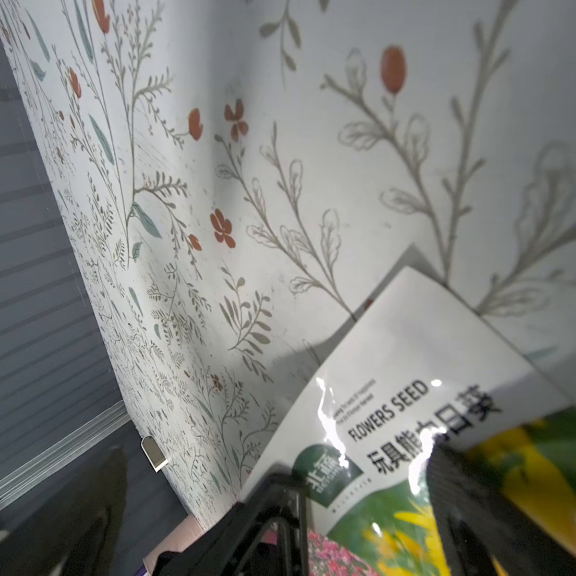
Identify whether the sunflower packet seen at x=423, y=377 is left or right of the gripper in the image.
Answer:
right
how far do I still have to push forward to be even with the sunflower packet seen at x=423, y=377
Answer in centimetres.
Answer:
0.8
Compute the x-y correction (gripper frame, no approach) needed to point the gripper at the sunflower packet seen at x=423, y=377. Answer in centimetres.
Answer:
right 3.9 / up 2.5
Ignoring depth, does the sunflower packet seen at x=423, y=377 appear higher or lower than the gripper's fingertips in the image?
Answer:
higher
